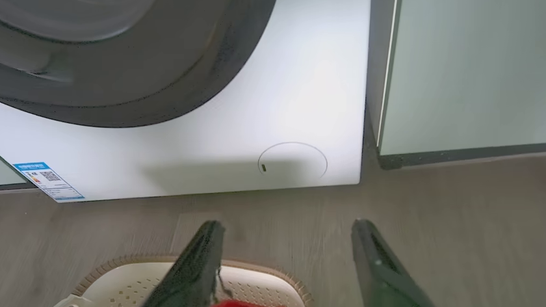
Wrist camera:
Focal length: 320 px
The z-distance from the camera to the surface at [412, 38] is 37.2 centimetres.
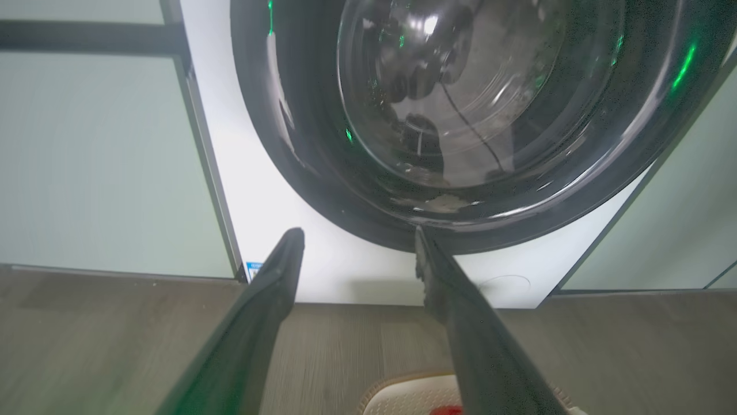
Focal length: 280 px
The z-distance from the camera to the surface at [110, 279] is 60.0 centimetres.
